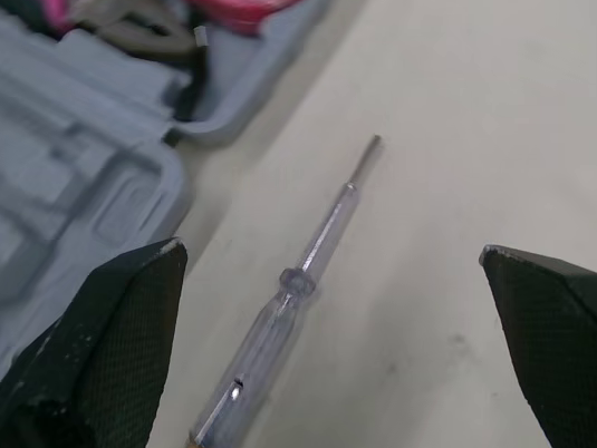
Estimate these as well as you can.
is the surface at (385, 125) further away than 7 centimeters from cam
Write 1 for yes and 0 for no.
1
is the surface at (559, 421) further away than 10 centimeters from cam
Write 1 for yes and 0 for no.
0
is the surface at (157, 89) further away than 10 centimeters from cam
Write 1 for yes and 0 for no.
1
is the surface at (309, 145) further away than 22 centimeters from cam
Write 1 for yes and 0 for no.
0
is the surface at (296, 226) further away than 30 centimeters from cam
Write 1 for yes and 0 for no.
0
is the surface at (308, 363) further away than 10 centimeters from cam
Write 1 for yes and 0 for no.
1
